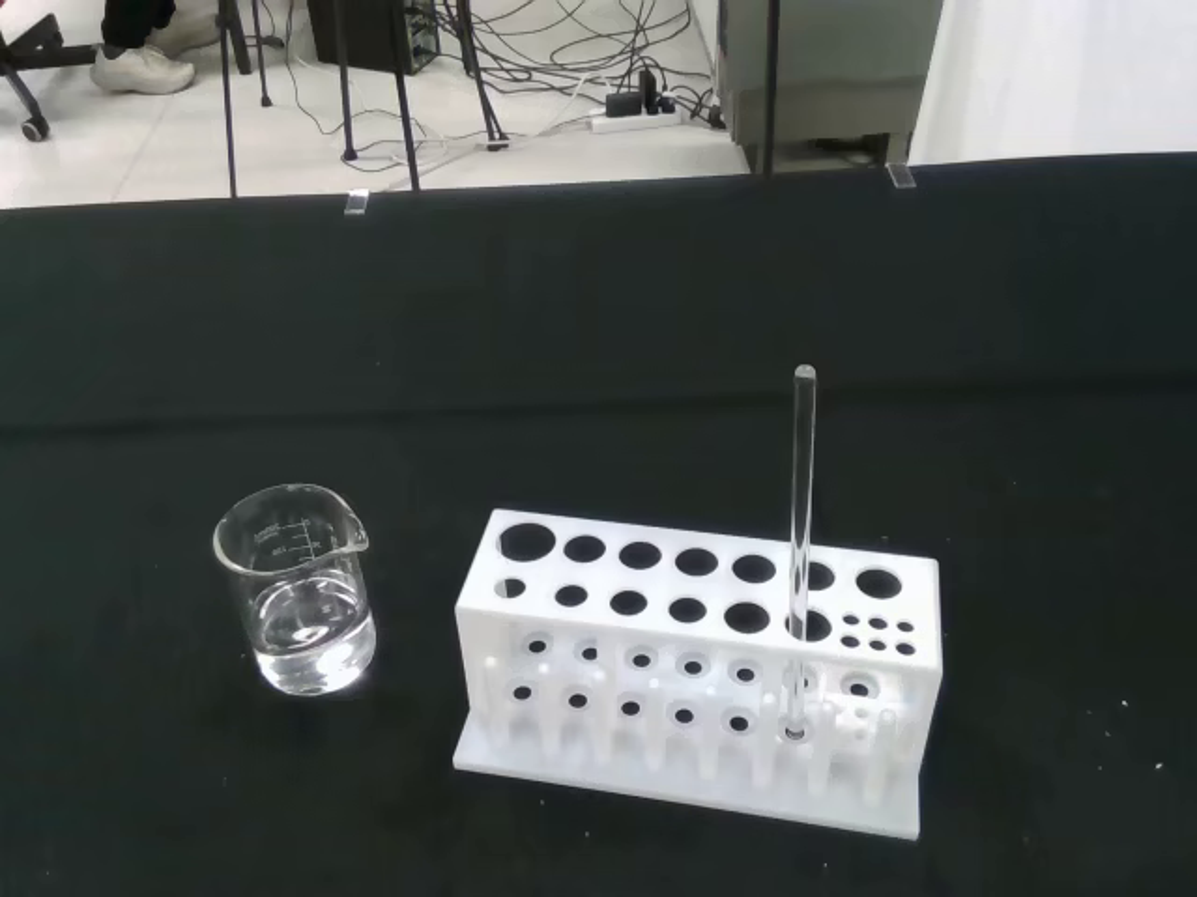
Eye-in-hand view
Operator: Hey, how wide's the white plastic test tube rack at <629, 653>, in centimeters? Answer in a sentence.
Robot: The width across the white plastic test tube rack at <629, 653> works out to 13.2 cm.
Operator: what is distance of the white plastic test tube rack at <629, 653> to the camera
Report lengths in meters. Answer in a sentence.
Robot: The depth of the white plastic test tube rack at <629, 653> is 0.546 m.
